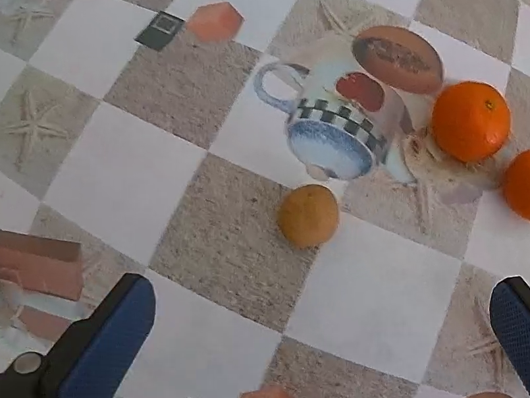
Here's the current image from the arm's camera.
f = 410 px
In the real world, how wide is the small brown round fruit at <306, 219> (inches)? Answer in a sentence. The real-world width of the small brown round fruit at <306, 219> is close to 1 inch.
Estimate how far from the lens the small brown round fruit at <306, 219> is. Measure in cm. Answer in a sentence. The small brown round fruit at <306, 219> has a depth from the camera of 16 centimeters.
